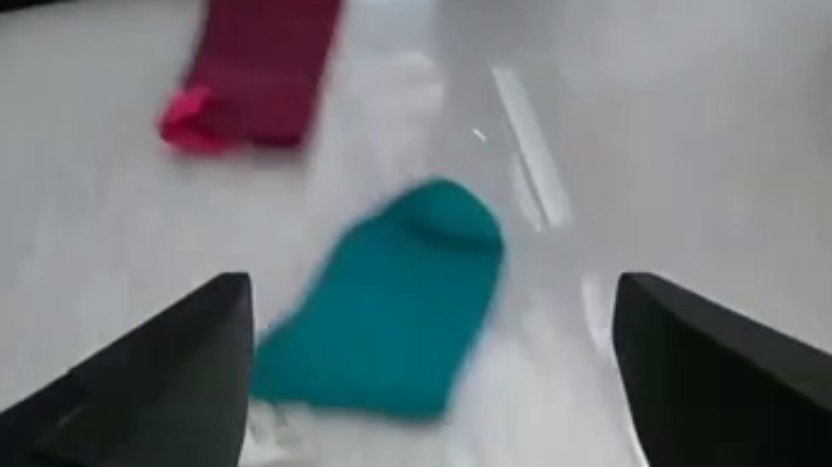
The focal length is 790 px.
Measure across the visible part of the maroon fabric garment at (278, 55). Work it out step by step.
Real span ≈ 7.2 cm
Edge pixels: (205, 28), (321, 71)
Span in the image = √((321 − 205)² + (71 − 28)²) = 124 px
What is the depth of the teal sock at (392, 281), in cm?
38.2
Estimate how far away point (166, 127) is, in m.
0.405
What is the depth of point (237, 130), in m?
0.411
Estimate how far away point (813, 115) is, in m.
0.415
